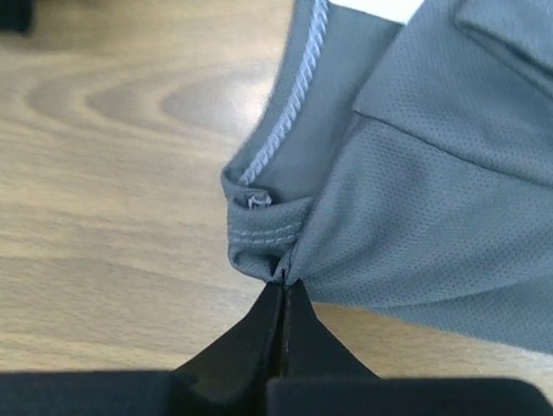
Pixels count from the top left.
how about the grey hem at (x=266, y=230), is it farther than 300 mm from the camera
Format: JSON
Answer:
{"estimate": false}
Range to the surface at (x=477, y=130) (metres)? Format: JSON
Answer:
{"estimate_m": 0.135}
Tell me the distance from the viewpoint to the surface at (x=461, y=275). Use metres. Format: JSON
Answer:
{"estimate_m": 0.141}
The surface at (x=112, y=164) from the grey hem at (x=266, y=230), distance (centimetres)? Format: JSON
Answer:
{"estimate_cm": 6.1}
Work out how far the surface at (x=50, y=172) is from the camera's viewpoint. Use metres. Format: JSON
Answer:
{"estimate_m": 0.177}
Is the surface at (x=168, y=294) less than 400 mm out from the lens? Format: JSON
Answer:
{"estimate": true}
